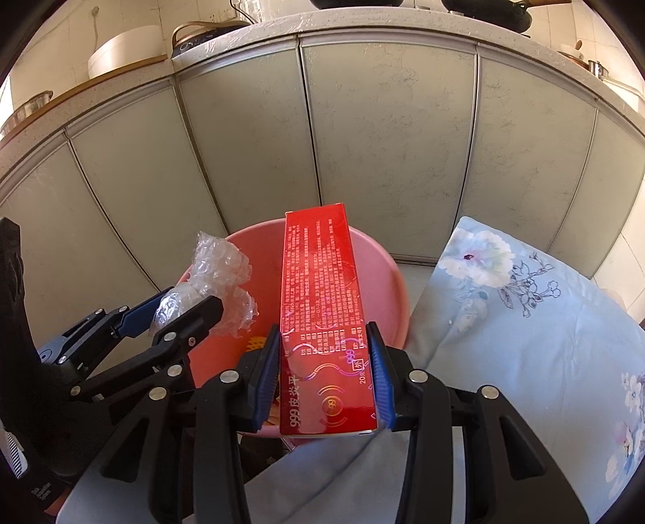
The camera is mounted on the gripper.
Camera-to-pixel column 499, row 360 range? approximately 5.9 inches
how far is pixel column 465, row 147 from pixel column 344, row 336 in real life approximately 23.1 inches
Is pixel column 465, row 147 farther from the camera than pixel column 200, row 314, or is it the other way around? pixel column 465, row 147
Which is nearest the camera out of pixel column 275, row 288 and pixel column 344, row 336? pixel column 344, row 336
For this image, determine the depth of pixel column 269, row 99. approximately 19.7 inches
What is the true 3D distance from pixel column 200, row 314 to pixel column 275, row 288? approximately 7.6 inches
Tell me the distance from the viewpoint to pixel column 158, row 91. approximately 16.7 inches
